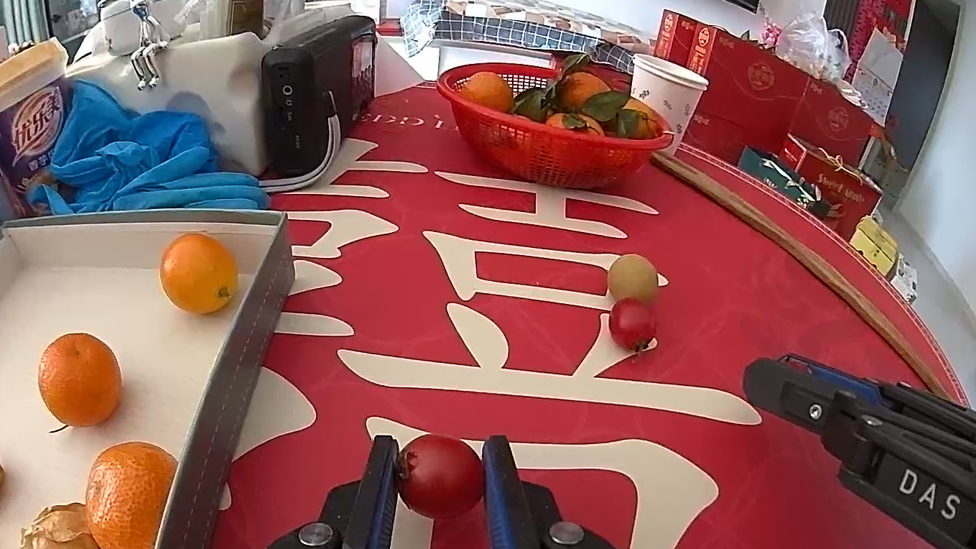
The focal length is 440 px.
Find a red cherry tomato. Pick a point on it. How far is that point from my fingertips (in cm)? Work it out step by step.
Where the fingertips would meet: at (437, 455), depth: about 13.1 cm
Red cherry tomato: at (442, 476), depth: about 10.8 cm
Ahead = object depth - fingertip depth = 10.8 - 13.1 = -2.3 cm
Right of the fingertips: about 0.1 cm
Down from the fingertips: about 0.0 cm
Total distance = sqrt(ahead^2 + right^2 + down^2) = sqrt((-2.3)^2 + 0.1^2 + 0.0^2) = 2.3 cm
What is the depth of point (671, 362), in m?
0.179
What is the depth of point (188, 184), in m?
0.205
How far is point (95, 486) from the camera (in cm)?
9.2
